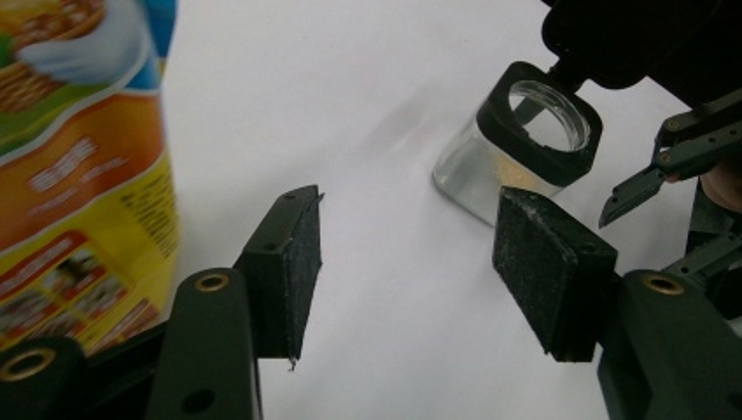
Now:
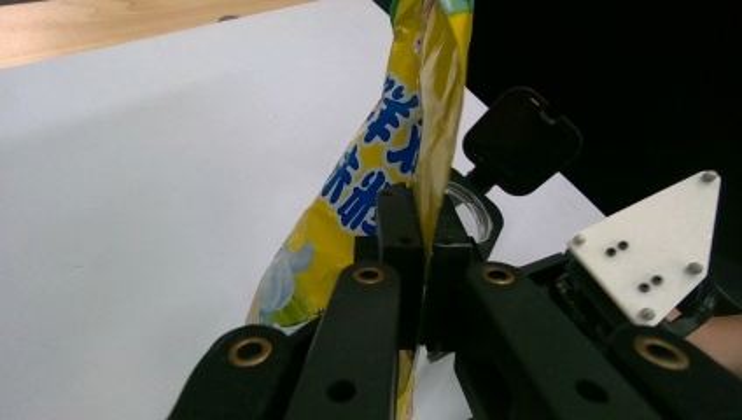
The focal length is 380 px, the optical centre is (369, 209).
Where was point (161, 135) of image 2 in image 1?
[182, 73]
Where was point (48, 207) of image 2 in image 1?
hidden
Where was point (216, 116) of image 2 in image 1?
[239, 45]
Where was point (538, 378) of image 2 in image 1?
on the gripper
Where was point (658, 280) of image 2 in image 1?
out of view
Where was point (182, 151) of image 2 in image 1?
[208, 88]
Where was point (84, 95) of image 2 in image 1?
hidden
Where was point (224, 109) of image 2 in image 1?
[248, 37]
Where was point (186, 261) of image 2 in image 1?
[230, 209]
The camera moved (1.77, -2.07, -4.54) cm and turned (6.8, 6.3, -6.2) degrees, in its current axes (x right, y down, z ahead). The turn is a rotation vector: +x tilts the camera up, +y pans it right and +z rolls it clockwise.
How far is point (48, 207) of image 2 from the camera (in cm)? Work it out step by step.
Same point in image 1: hidden, so can't triangulate
Estimated depth ≈ 24.4 cm
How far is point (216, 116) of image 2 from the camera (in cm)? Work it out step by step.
Same point in image 1: (239, 45)
Lens distortion: small
Without the rotation = (239, 45) rotated by (-6.8, -6.3, 6.2) degrees = (214, 76)
Disparity in y = 76 - 116 = -40 px
Pixels from centre = 76 - 209 = -133 px
Depth = (focal length × move down - pixels from centre × move ahead) / disparity = (380 × (-2.07) - (-133) × (-4.54)) / (-40) = (-786.6 - 603.82) / (-40) = -1390.42 / (-40) = 34.8 cm
